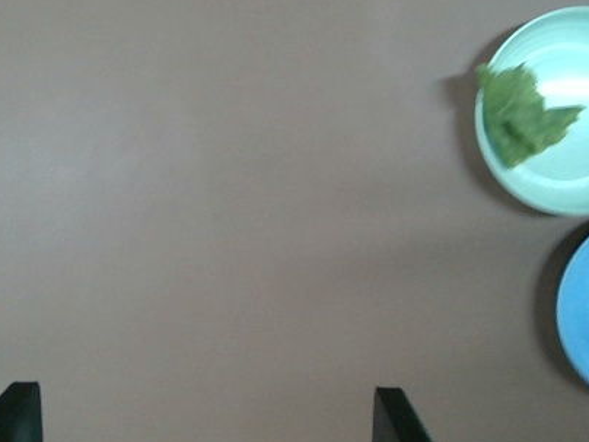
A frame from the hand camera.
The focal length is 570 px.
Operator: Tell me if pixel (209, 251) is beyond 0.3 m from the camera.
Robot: yep
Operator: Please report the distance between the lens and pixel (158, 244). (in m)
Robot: 0.568
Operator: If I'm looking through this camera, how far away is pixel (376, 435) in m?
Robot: 0.150
